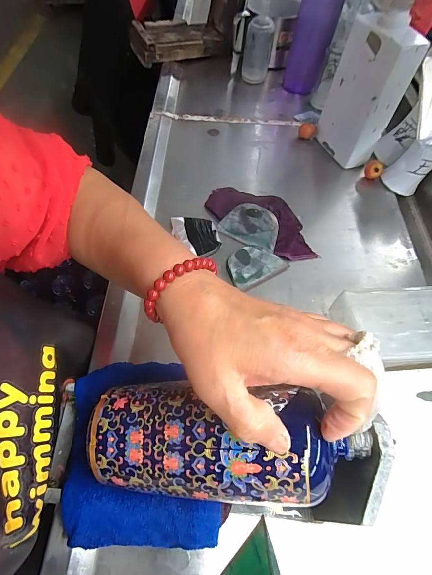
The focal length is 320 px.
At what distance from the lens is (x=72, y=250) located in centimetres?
30.3

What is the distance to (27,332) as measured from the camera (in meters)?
0.23

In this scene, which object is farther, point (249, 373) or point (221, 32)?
point (221, 32)

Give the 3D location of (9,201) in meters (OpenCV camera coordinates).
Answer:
(-0.156, -0.062, 0.235)

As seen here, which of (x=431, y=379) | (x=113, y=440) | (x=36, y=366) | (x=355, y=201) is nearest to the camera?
(x=113, y=440)

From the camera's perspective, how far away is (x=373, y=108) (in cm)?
51.8

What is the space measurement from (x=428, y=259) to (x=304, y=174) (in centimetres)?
23.7

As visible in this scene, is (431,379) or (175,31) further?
(175,31)

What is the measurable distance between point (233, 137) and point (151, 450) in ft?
1.91

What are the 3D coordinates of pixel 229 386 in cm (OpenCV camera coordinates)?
(0.6, 5.5, 17.1)

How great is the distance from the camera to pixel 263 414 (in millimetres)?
173

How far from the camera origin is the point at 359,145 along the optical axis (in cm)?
56.5

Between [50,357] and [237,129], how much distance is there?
0.56 metres

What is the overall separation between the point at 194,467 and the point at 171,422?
0.102ft

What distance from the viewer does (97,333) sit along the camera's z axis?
1.253 ft

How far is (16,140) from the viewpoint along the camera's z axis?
0.25 m

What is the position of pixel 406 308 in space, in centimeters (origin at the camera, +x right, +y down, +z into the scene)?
(20.6, 2.8, 37.8)

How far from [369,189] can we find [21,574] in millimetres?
667

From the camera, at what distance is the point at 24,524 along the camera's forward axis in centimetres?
18.4

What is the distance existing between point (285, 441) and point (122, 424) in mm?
110

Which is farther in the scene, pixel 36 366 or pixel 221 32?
pixel 221 32

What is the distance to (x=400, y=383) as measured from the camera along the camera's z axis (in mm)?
324

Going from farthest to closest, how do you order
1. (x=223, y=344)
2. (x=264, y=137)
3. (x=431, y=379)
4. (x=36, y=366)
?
1. (x=264, y=137)
2. (x=431, y=379)
3. (x=36, y=366)
4. (x=223, y=344)
